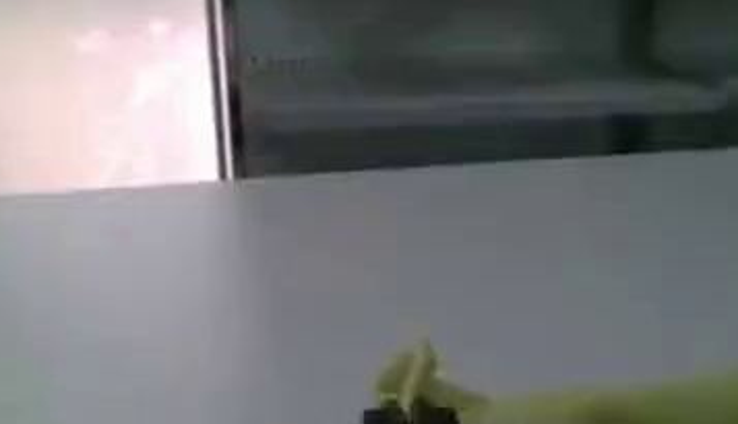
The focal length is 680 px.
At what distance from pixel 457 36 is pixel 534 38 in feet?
0.598

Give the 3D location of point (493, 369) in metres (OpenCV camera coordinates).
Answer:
(0.056, 0.072, 0.307)

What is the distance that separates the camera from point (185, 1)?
1.535 m

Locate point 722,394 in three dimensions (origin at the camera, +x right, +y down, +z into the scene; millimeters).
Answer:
(136, 70, 258)

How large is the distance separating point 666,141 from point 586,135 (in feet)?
0.620

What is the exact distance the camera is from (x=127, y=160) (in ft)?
5.361

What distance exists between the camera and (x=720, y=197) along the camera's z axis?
1.748 feet

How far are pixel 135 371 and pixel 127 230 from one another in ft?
0.571

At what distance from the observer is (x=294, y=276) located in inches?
15.56

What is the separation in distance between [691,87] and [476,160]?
1.529ft

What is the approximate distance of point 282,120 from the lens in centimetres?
109.1

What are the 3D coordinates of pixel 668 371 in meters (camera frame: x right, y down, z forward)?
(0.136, 0.073, 0.307)

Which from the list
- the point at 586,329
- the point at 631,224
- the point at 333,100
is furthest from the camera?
the point at 333,100

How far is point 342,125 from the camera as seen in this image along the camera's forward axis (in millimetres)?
1112

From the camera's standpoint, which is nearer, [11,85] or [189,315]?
[189,315]

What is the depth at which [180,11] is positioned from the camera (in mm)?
1543

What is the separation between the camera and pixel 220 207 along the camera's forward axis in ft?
1.627

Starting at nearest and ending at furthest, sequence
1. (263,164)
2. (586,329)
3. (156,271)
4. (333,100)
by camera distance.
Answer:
(586,329)
(156,271)
(333,100)
(263,164)

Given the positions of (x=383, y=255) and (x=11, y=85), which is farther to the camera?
(x=11, y=85)

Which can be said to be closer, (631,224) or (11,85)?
(631,224)

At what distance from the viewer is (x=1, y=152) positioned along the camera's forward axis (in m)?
1.581

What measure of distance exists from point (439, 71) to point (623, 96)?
35.1 centimetres

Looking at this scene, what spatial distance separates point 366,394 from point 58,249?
24.4 cm
